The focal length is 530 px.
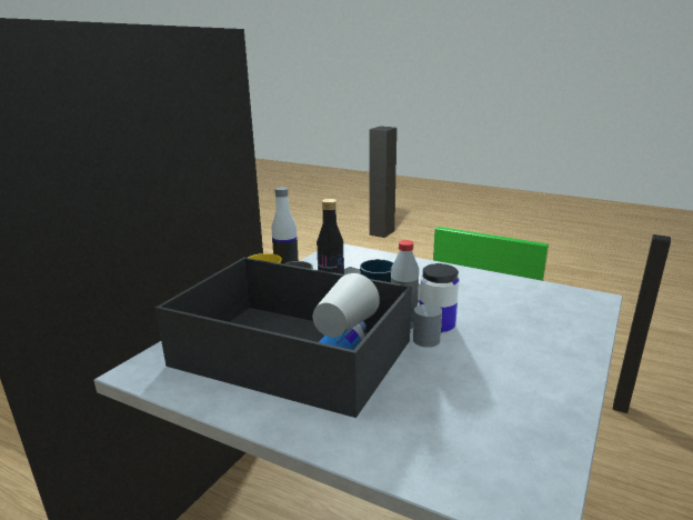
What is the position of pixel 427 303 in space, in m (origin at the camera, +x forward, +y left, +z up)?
(1.052, -0.162, -0.089)

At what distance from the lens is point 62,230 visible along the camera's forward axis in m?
1.15

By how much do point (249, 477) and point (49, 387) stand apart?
2.624ft

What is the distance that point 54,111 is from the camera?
1100 mm

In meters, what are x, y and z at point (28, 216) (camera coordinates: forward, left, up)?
(1.085, 0.623, 0.084)

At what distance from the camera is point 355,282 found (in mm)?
938

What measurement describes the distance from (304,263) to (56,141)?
556mm

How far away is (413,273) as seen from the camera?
104.5cm

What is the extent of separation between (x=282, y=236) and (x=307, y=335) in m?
0.29

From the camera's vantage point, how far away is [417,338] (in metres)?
1.02

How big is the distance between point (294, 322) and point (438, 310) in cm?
30.5

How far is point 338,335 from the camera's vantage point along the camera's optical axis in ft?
2.91

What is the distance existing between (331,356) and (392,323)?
6.43 inches

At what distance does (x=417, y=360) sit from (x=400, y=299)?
0.12 m

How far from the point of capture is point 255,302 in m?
1.18

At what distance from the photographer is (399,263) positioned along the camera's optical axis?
104.6 centimetres

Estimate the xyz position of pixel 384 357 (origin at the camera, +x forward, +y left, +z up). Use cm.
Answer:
(91.3, -6.7, -17.0)

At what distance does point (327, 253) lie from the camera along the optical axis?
1166mm
